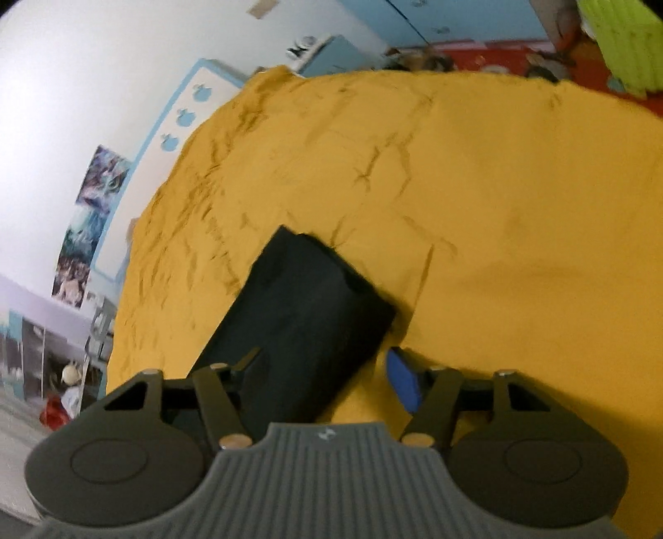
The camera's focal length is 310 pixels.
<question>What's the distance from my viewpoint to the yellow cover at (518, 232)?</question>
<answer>0.4 feet</answer>
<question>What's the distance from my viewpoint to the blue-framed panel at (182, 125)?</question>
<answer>4.9 feet</answer>
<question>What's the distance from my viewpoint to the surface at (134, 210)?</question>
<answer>5.4 feet</answer>
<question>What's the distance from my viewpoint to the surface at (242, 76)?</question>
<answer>4.9 feet</answer>
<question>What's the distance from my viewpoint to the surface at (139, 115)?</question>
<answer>4.5 feet</answer>
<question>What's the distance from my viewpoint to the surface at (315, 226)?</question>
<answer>0.9 feet</answer>
